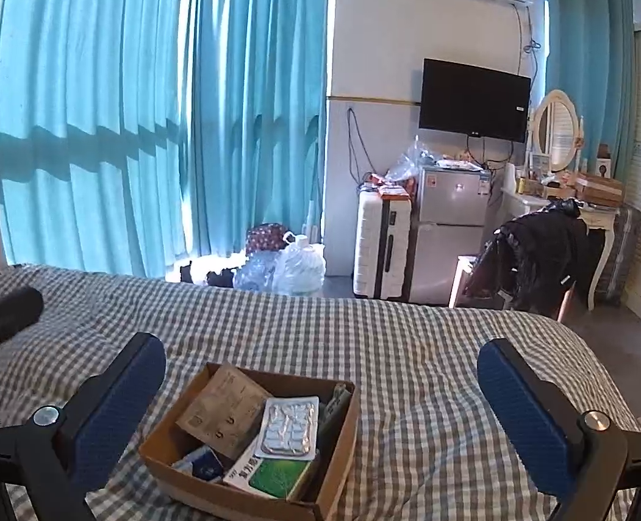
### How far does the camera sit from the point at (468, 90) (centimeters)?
199 centimeters.

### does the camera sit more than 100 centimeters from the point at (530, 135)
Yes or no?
Yes.

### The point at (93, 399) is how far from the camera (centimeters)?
7 centimeters.

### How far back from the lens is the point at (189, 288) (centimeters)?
84 centimeters.

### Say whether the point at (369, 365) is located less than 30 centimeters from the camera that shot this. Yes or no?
No.

